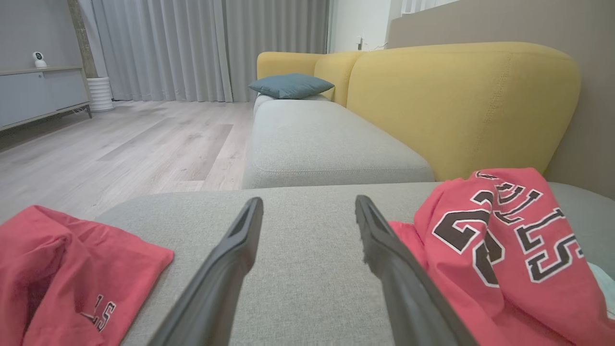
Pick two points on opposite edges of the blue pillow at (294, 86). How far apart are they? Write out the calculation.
Physical size ≈ 65.8 cm
Opposite edges: (248, 86), (334, 86)
Size in the image = 334 - 248 = 86 px
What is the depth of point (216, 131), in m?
2.080
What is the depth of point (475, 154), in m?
0.633
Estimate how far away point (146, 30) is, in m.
2.995
